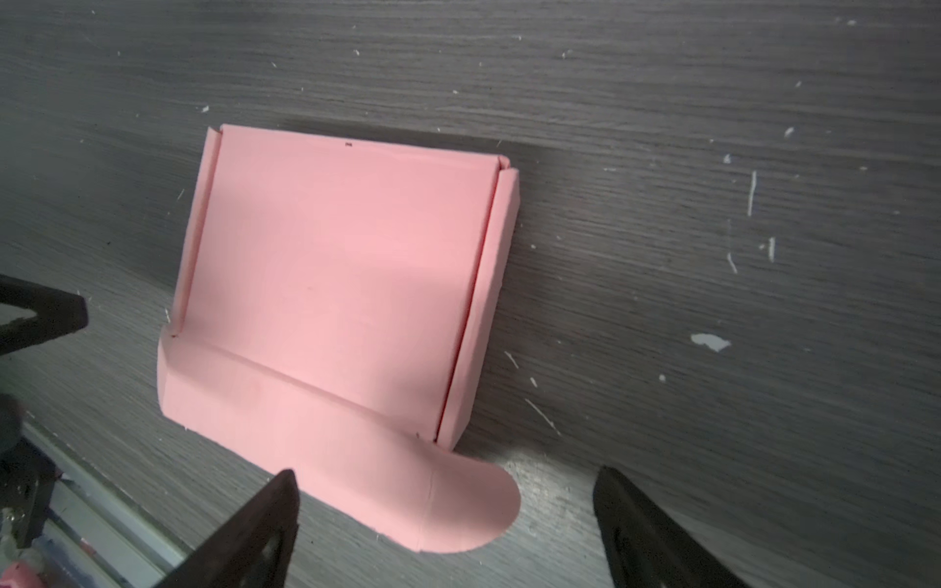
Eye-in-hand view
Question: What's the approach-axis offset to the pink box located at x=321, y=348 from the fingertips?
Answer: 5.0 centimetres.

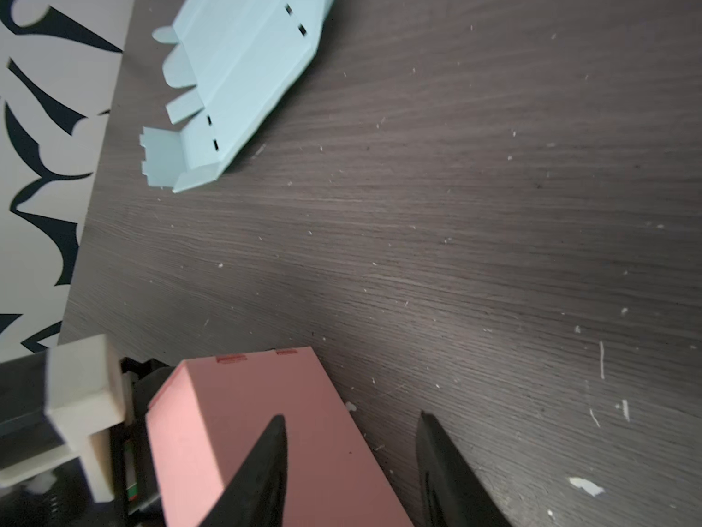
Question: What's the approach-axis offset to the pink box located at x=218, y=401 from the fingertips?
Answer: 5.2 centimetres.

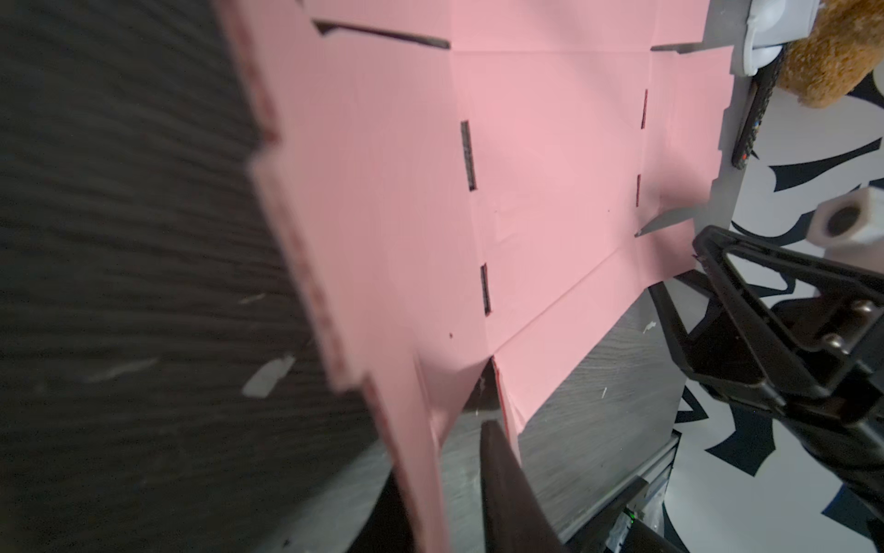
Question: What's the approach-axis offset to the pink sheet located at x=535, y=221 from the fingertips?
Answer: 5.1 centimetres.

